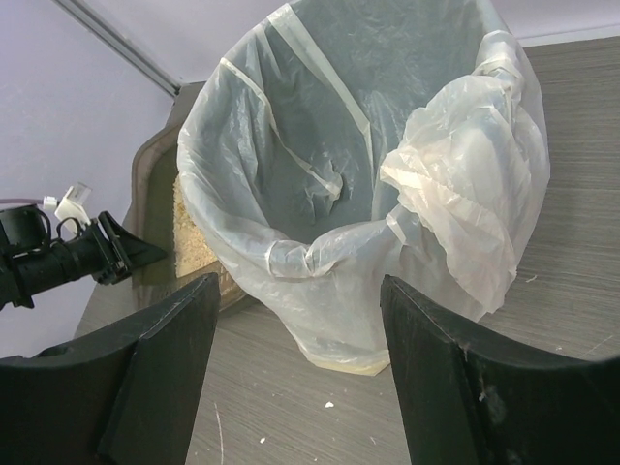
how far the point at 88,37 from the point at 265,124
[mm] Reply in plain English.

652 millimetres or so.

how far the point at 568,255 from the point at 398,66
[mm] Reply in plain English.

261 millimetres or so.

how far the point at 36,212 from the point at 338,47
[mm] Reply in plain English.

438 millimetres or so.

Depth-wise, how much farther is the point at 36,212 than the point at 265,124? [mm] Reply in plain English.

142 millimetres farther.

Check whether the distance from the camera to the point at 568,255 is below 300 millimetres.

no

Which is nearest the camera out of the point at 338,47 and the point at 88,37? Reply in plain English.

The point at 338,47 is closer.

